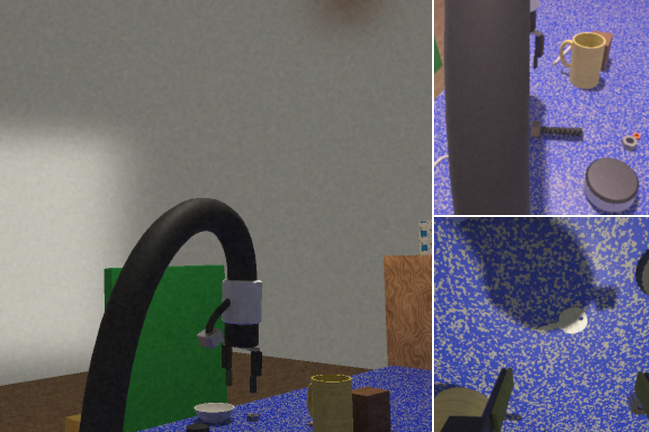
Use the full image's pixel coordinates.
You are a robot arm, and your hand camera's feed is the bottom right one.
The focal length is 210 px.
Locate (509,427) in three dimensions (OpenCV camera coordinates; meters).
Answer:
(-0.039, 0.126, 0.257)

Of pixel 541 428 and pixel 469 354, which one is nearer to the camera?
pixel 469 354

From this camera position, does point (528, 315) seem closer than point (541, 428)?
Yes

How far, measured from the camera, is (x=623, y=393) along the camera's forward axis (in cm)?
23.0

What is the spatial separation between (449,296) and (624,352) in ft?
0.582

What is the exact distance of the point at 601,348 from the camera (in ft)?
0.678

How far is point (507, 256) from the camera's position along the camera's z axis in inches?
6.89

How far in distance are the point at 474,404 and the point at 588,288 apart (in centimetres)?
16.6

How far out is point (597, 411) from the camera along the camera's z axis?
0.242 meters

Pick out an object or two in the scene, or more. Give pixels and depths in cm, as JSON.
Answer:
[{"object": "gear", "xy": [635, 404], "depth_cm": 22.1}, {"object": "key", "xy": [567, 321], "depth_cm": 19.3}]

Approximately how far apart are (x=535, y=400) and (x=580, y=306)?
123mm

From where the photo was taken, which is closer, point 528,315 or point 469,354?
point 528,315

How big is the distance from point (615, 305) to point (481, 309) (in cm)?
12.4

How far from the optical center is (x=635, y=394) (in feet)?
0.734

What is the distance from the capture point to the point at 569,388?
0.230m

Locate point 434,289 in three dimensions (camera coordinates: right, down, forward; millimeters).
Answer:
(-95, -31, 190)

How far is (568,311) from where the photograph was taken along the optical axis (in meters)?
0.189

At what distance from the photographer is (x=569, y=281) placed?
18.1 centimetres
